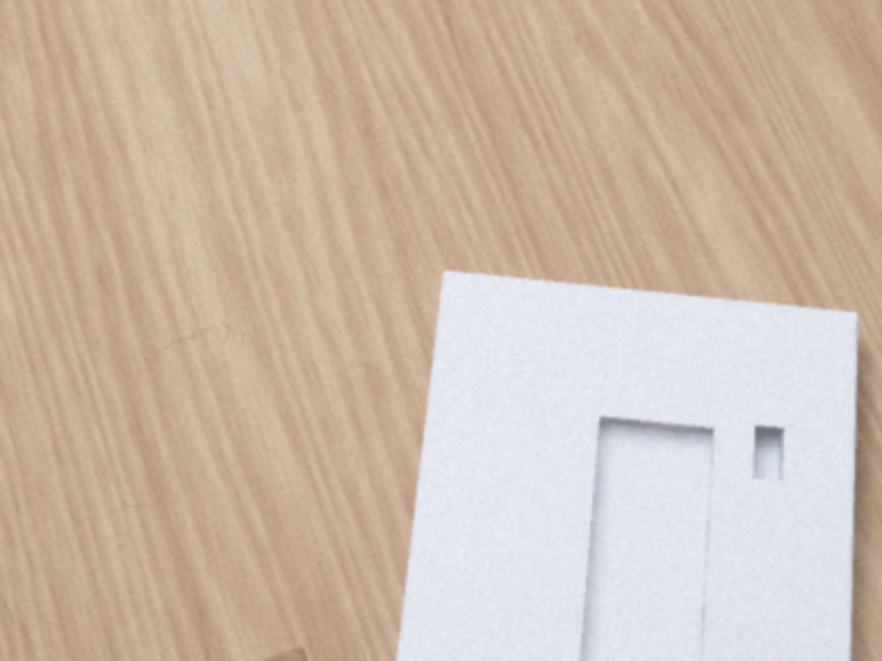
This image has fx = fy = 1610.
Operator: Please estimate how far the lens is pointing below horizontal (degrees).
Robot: 68
